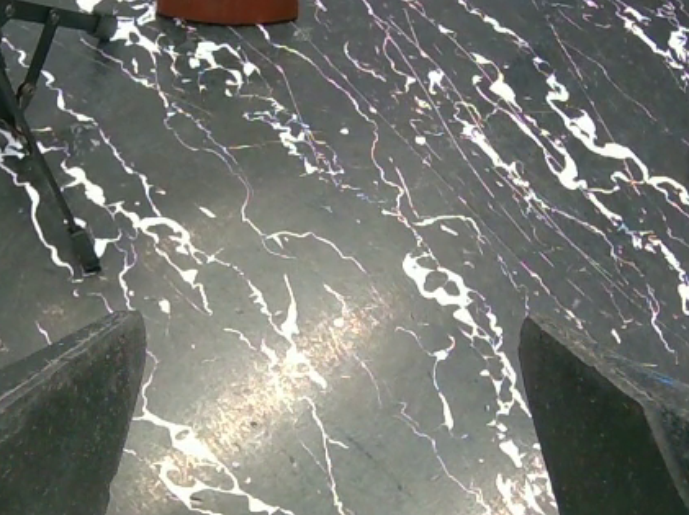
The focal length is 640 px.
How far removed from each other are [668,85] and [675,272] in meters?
0.160

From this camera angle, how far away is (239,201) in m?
0.363

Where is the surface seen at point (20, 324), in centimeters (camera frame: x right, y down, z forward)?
(-15.8, 3.3, 31.0)

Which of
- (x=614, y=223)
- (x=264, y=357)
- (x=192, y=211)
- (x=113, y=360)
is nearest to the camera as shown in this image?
(x=113, y=360)

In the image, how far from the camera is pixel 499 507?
1.040 ft

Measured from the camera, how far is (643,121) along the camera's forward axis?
0.454 m

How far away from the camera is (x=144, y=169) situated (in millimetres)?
361

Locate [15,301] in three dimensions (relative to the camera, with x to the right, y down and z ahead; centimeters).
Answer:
(-16.3, 2.2, 31.4)

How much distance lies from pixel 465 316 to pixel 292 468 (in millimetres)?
126

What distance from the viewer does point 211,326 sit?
32.9 centimetres

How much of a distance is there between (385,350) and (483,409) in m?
0.060

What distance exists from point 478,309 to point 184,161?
188 mm

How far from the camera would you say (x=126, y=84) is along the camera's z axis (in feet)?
1.258

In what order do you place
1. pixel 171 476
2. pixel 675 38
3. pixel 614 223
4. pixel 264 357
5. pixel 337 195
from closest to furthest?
pixel 171 476
pixel 264 357
pixel 337 195
pixel 614 223
pixel 675 38

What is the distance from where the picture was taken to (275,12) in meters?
0.419

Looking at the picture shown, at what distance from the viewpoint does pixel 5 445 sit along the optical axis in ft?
0.285

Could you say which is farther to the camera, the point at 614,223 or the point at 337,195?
the point at 614,223

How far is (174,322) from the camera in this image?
0.325m

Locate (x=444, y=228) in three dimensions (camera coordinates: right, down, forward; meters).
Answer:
(0.059, -0.018, 0.382)

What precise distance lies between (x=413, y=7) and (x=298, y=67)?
10.8 centimetres

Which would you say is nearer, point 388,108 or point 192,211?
point 192,211

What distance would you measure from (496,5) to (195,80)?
0.776 ft

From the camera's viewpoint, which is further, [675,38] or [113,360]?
[675,38]
